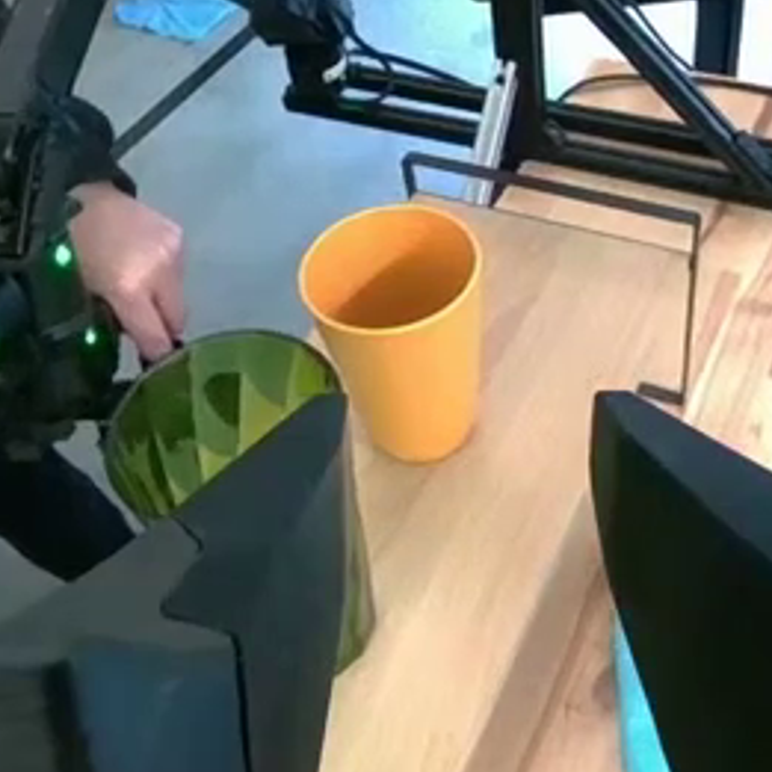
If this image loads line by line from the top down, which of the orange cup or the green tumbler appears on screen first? The orange cup.
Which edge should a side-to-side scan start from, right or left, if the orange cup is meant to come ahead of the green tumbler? Right.
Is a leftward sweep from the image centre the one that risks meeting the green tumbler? Yes.
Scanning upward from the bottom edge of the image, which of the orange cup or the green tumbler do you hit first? The green tumbler.
